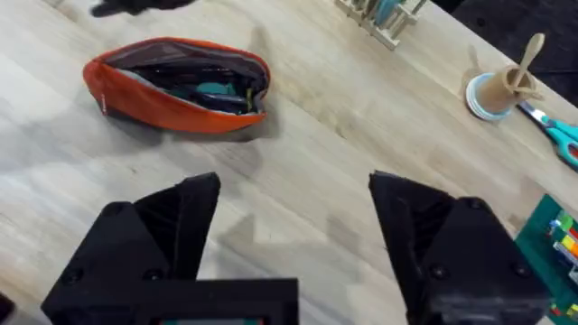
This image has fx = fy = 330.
[request] whats closer to the camera the wooden rack near (379, 18) or the bag near (177, 86)
Reply in plain English.
[reply] Between the bag near (177, 86) and the wooden rack near (379, 18), the nearer to the camera turns out to be the bag.
[request] What is the distance between the camera and the green mat near (555, 235)? Reply in plain English.
[reply] In camera coordinates, the green mat near (555, 235) has a depth of 20.4 inches.
[request] How much extra depth does the surface at (324, 35) have over the surface at (3, 150)? Reply in plain English.
[reply] Behind the surface at (3, 150), at a greater camera distance, sits the surface at (324, 35), by 4.7 inches.
